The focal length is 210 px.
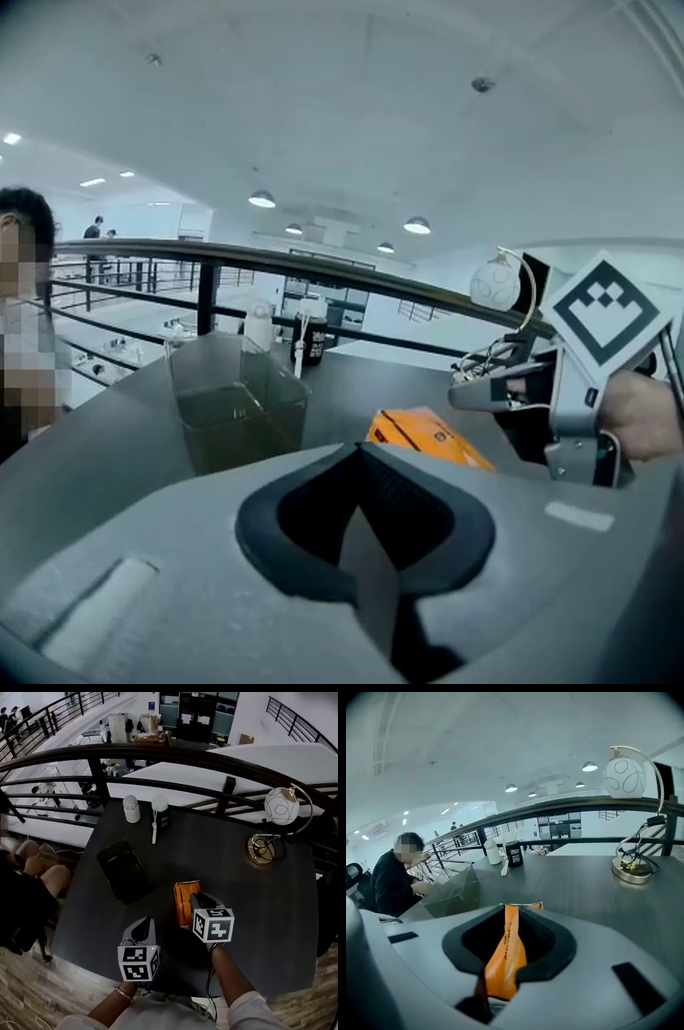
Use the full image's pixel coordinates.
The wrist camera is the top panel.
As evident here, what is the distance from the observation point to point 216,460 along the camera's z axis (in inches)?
6.74

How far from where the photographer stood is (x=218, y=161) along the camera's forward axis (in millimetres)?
2874

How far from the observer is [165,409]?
0.875 feet

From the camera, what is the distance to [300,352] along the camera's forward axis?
1.608 feet

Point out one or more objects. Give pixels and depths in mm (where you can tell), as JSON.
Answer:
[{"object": "pack", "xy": [426, 438]}, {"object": "holder", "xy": [239, 400], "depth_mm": 345}]

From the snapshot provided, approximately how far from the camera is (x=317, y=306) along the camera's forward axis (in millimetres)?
501

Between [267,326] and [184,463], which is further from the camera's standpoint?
[267,326]

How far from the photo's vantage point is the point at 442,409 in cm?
42.7

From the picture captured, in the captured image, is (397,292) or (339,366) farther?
(397,292)

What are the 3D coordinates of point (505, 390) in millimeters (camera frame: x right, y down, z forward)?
(133, 40, 144)

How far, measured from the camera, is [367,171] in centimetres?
325.4

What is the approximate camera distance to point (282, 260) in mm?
673

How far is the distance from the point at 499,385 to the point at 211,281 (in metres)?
0.86

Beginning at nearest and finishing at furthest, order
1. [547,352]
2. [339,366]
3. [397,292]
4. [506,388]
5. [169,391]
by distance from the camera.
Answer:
[547,352], [506,388], [169,391], [339,366], [397,292]

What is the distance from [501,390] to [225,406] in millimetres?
373

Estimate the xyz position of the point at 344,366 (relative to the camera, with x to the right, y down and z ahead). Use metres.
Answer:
(0.007, 0.063, 0.560)

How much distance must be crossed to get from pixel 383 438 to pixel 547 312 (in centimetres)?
20.9

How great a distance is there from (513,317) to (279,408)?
0.90 meters
